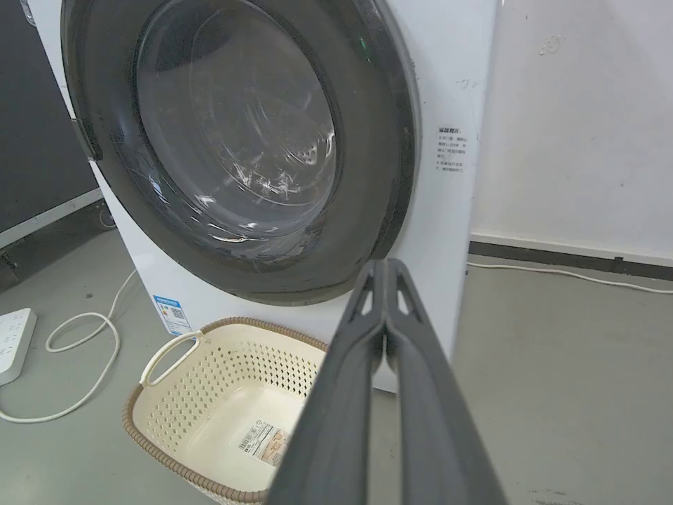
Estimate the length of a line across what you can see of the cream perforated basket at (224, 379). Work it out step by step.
True size ≈ 26.1 cm
Edge pixels: (183, 478), (250, 319)
Size in the image = sqrt((250 - 183)^2 + (478 - 319)^2) = 173 px
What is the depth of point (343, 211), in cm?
41.0
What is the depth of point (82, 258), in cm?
112.3
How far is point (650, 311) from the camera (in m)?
0.810
